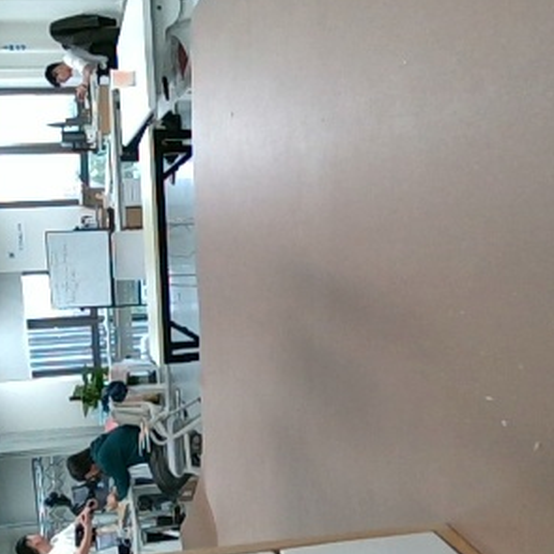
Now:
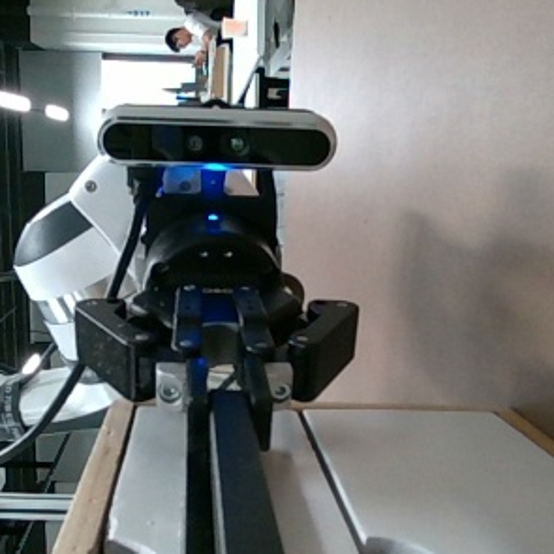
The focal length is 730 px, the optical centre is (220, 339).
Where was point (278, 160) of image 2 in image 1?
moved
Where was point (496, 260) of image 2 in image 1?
[420, 393]
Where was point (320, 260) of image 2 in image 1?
[241, 334]
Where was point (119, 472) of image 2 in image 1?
out of view
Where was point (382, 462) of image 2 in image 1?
out of view
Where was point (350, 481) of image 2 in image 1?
out of view
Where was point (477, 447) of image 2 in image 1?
out of view
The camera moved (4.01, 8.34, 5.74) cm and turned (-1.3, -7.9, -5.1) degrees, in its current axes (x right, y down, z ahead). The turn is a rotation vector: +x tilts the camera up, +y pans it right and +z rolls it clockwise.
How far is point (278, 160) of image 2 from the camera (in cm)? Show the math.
Same point in image 1: it moved, so can't triangulate
Depth ≈ 33.3 cm
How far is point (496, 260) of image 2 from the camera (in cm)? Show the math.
Same point in image 1: (420, 393)
Lens distortion: small
Corrected for the turn = (420, 393) rotated by (1.3, 7.9, 5.1) degrees = (527, 402)
Shift in y = 402 - 260 = 142 px
Pixels from centre = 402 - 339 = 63 px
Depth = (focal length · move down - pixels from centre · move ahead) / shift = (730 · 8.34 - 63 · 5.74) / 142 = (6088.2 - 361.62) / 142 = 5726.58 / 142 = 40.3 cm
